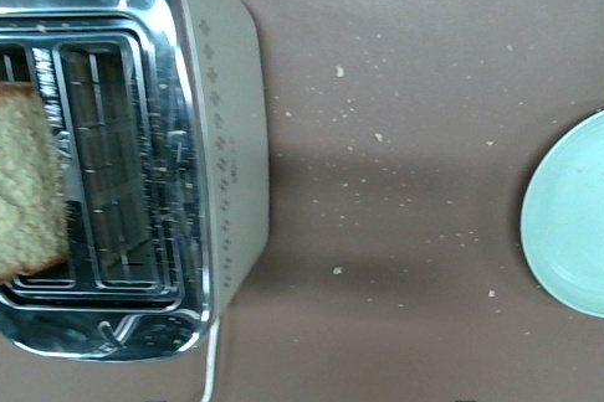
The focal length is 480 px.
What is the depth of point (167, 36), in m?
0.241
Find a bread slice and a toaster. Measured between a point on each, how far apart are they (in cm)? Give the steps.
Bread slice: pixel (4, 202), depth ≈ 25.7 cm
Toaster: pixel (136, 50), depth ≈ 24.3 cm
Offset in the image plane ≈ 10.9 cm
Depth offset = 25.7 - 24.3 = 1.4 cm
Distance = √(offset in the image plane² + depth offset²) = √(10.9² + 1.4²) = 11.0 cm
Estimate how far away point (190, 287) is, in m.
0.287
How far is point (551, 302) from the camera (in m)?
0.469
